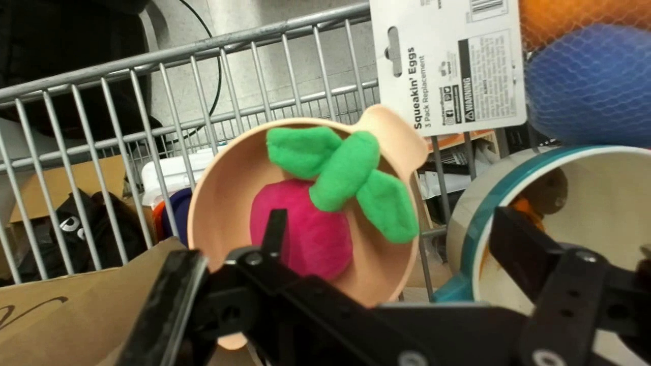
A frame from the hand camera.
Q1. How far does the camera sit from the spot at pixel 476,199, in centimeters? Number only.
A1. 20.3

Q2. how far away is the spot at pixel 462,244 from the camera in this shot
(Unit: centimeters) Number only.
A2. 20.0

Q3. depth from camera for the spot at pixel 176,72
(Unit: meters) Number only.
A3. 0.928

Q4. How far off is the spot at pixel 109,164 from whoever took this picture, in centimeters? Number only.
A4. 68.0

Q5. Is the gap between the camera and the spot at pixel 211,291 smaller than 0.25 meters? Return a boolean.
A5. True

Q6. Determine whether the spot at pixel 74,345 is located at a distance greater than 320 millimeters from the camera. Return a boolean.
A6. False

